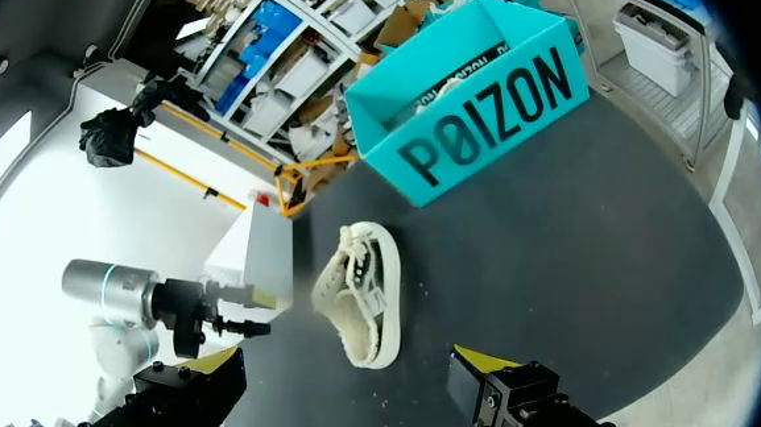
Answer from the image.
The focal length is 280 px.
For the shoe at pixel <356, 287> versus the teal shoebox in the camera frame, the vertical direction is down.
The translation of the white box at pixel <354, 15> that puts it where the teal shoebox at pixel <424, 136> is, in camera coordinates, is 6.4 cm to the right, 157.5 cm down and 110.6 cm back.
Compared with the shoe, the white box at pixel <354, 15> is, in distance from the camera, farther.
